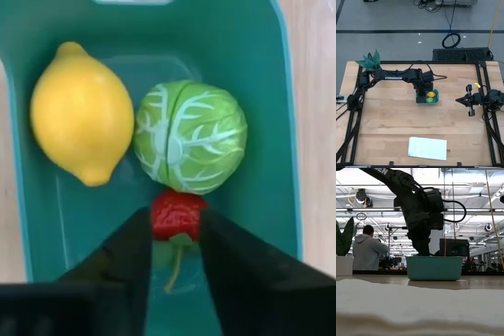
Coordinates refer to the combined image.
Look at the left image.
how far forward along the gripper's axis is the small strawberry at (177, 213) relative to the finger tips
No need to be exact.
~2 centimeters
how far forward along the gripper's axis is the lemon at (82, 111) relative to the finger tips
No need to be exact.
~1 centimeter
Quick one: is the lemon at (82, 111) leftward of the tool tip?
Yes
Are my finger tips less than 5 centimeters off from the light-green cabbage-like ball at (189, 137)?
Yes
